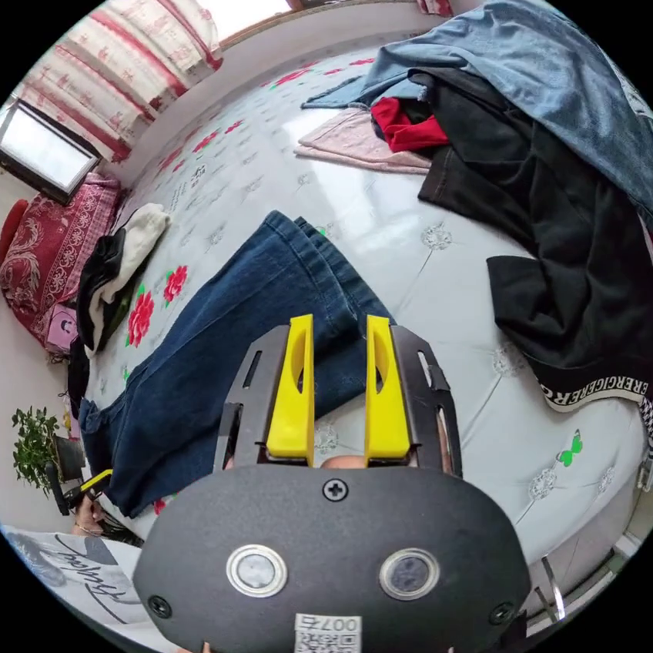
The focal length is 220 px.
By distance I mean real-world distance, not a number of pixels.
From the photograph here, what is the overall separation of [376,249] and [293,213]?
137mm

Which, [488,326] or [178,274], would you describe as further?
[178,274]

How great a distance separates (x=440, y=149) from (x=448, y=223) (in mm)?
108

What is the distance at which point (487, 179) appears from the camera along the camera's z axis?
0.163 meters

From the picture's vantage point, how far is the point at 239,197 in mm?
343

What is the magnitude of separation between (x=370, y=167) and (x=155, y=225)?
52.4 cm

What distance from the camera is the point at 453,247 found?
0.618ft

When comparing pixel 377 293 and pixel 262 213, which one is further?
pixel 262 213

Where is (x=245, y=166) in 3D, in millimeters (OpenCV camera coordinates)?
(-177, -346, 377)

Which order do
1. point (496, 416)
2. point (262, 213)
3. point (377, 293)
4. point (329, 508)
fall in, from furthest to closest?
point (262, 213) > point (377, 293) > point (496, 416) > point (329, 508)

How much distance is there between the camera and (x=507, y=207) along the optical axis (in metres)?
0.158

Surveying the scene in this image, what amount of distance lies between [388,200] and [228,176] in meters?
0.385

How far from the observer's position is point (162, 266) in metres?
0.394

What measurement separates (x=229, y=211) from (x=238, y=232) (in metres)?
0.077

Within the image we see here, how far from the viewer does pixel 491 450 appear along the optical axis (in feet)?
0.437

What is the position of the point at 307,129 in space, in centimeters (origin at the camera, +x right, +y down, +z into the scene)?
(-4.0, -41.0, 34.2)

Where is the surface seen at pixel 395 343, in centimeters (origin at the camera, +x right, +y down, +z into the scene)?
(3.1, 0.8, 9.4)

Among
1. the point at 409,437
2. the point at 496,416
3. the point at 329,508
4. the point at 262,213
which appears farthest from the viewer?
the point at 262,213

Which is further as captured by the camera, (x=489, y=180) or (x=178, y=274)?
(x=178, y=274)

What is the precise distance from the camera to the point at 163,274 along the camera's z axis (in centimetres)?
38.0

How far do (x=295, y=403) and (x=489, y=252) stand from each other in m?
0.225

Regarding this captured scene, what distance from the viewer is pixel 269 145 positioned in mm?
374

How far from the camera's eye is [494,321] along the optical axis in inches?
6.25
